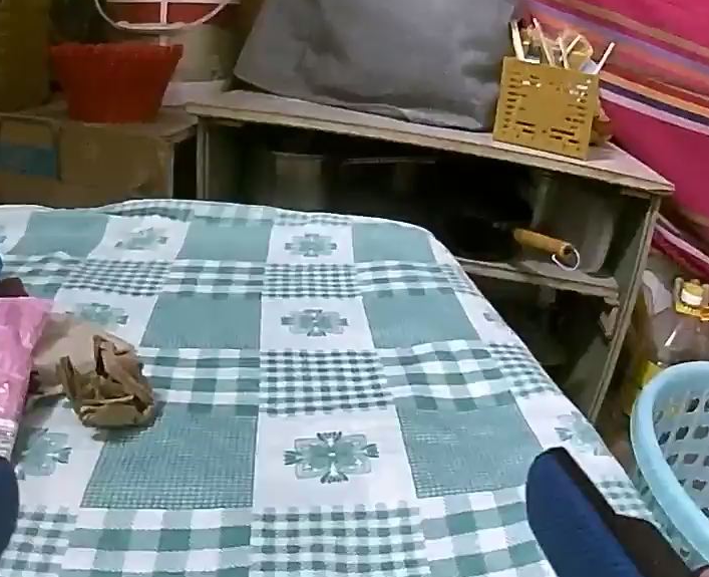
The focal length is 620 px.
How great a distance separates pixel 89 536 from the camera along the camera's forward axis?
23.6 cm

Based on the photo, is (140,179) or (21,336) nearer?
(21,336)

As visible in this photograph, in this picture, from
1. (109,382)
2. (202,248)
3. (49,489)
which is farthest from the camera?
(202,248)

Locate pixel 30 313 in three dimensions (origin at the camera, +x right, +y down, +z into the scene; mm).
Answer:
(-186, 16, 322)

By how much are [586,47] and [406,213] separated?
47.2 cm

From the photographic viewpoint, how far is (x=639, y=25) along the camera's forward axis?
1.068m

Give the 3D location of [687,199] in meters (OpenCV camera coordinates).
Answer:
(0.727, -0.184, 1.190)

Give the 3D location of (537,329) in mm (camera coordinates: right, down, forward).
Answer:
(361, 81, 1181)

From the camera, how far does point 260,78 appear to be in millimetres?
1101

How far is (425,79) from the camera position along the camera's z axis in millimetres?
941

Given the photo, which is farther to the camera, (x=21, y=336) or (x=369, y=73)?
(x=369, y=73)

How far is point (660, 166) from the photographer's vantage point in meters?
1.170

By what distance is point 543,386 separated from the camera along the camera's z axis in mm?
393

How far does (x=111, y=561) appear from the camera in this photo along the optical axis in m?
0.227

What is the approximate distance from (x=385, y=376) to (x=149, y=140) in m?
0.593

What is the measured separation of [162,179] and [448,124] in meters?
0.453

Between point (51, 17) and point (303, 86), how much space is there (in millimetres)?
526

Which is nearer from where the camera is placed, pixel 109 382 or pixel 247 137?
pixel 109 382

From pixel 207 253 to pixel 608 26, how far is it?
969mm

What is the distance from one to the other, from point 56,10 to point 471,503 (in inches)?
47.11

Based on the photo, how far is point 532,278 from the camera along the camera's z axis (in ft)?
3.190

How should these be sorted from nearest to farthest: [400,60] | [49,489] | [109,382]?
[49,489], [109,382], [400,60]

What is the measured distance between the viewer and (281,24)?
1050 mm
